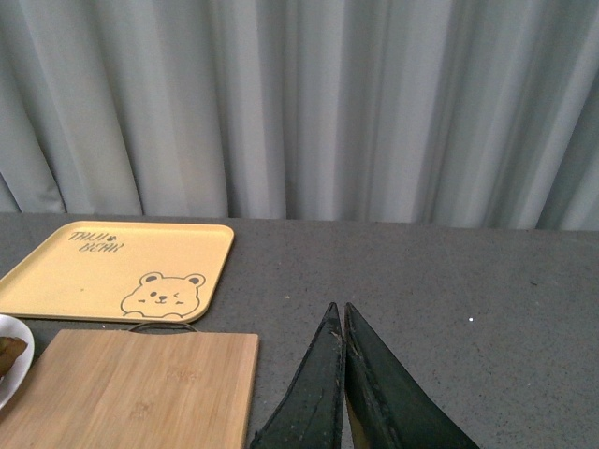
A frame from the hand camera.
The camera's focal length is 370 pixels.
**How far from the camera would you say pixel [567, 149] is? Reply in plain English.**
About 630mm from the camera.

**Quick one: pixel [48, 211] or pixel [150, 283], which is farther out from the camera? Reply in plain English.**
Pixel [48, 211], by depth.

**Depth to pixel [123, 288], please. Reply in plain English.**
Pixel [123, 288] sits about 526mm away.

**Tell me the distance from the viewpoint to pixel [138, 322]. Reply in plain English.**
It's about 464mm away.

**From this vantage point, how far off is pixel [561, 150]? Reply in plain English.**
I'd estimate 601mm.

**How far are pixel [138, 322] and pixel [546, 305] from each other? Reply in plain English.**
That's roughly 535mm.

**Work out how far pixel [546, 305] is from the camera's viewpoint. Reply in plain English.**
Depth: 497mm.

